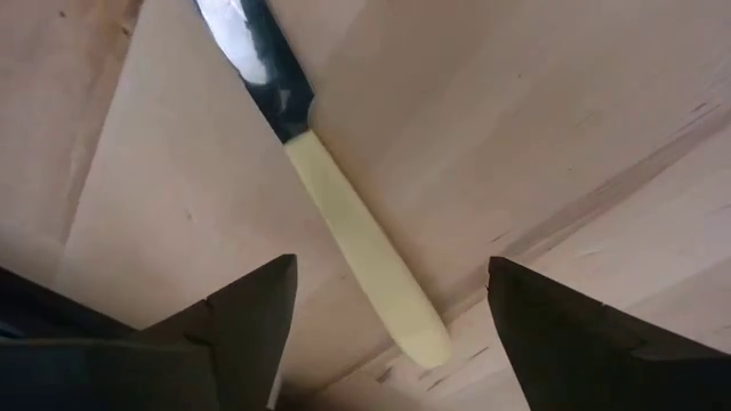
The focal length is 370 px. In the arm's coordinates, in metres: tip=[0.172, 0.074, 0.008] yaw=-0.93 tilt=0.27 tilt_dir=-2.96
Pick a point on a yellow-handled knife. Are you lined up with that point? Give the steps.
Yellow-handled knife: at (360, 251)
Spot straight below the gripper: (401, 226)
Error right in the image ~ -0.013 m
Error up in the image ~ -0.008 m
Image right, in the arm's axes = (cos(yaw), sin(yaw)) = (cos(-0.93), sin(-0.93)) = (0.598, -0.802)
Image up, in the arm's axes = (-sin(yaw), cos(yaw)) = (0.802, 0.598)
Move = error right * image right + error up * image up = -0.013 * (0.598, -0.802) + (-0.008) * (0.802, 0.598) = (-0.014, 0.006) m
Goal = tip + move = (0.172, 0.074) + (-0.014, 0.006) = (0.158, 0.080) m
Length of the move = sqrt((-0.014)**2 + 0.006**2) = 0.015 m
Lined up (within 0.02 m)? 0.015 < 0.02, so yes
